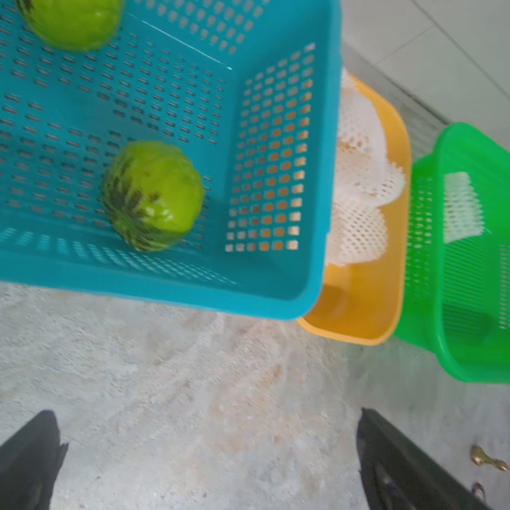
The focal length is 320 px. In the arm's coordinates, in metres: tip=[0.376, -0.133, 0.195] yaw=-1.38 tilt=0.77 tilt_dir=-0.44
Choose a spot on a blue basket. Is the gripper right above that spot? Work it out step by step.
Blue basket: pixel (321, 136)
Spot straight below the gripper: (97, 337)
Error right in the picture ≈ 0.136 m
Error up in the picture ≈ 0.139 m
Picture right, in the arm's axes = (cos(yaw), sin(yaw)) = (cos(-1.38), sin(-1.38)) = (0.190, -0.982)
Picture up, in the arm's axes = (-sin(yaw), cos(yaw)) = (0.982, 0.190)
Move = error right × picture right + error up × picture up = 0.136 × (0.190, -0.982) + 0.139 × (0.982, 0.190) = (0.162, -0.107) m
Target = tip + move = (0.376, -0.133) + (0.162, -0.107) = (0.538, -0.240) m
Distance to move = √(0.162² + (-0.107)²) = 0.194 m
Lined up (within 0.02 m)? 0.194 ≥ 0.02, so no
